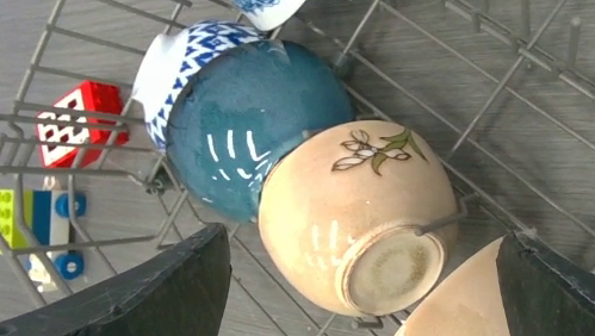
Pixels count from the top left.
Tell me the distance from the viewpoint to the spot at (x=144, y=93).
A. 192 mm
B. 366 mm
B
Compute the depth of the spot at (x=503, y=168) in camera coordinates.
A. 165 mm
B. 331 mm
B
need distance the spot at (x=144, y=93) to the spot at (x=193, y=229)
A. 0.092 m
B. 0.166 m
B
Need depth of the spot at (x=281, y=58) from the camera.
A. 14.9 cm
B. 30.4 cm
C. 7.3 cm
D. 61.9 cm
B
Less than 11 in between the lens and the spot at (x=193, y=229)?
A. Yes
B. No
B
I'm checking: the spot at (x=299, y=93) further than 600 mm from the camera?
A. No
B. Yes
A
